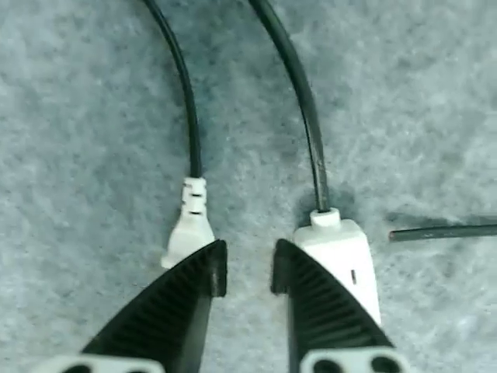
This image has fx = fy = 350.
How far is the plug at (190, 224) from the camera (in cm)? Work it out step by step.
Physical size ≈ 1.6 cm
Edge pixels: (177, 221), (212, 231)
Size in the image = √((212 - 177)² + (231 - 221)²) = 36 px
Distance from the camera = focal length · physical size / size in the image = 350 · 1.6 / 36 = 15.6 cm
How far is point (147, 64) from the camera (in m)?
0.133
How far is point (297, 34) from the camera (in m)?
0.132
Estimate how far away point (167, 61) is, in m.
0.133
